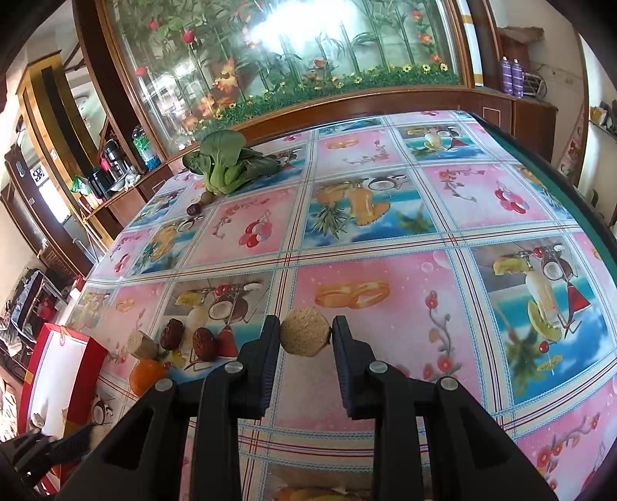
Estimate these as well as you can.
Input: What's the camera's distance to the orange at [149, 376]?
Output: Roughly 4.9 inches
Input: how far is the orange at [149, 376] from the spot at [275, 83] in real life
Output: Roughly 47.8 inches
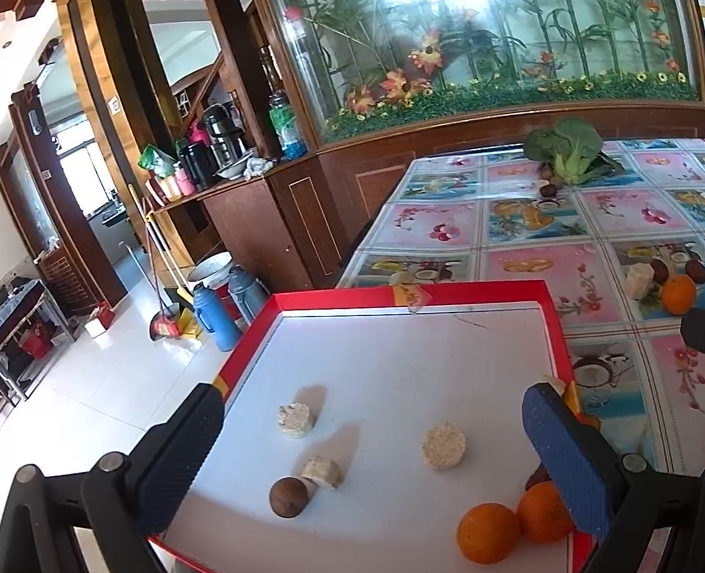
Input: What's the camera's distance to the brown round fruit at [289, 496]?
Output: Roughly 6.6 inches
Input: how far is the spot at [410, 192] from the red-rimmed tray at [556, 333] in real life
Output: Roughly 15.2 inches
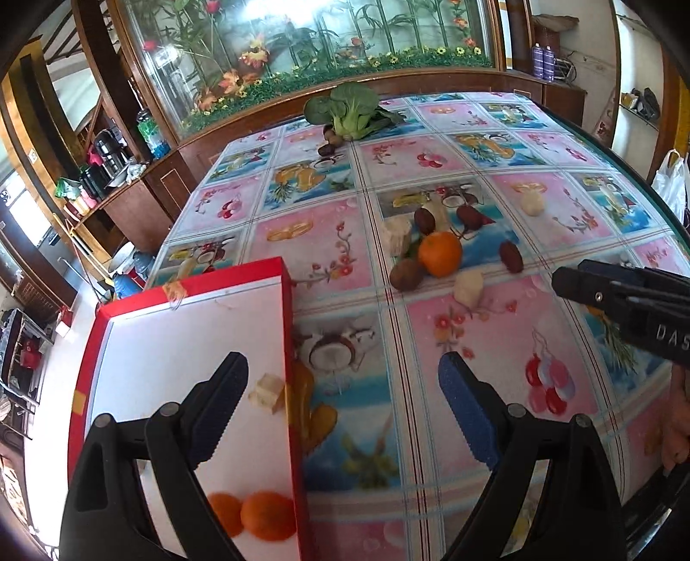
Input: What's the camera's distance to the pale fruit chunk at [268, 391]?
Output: Roughly 5.5 inches
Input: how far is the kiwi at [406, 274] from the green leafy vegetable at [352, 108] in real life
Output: Roughly 12.1 inches
